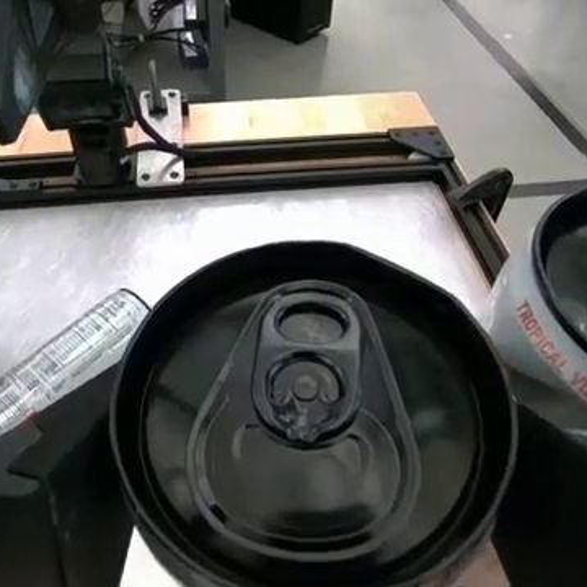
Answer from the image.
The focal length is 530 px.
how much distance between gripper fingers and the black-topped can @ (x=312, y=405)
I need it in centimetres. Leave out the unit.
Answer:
3.2
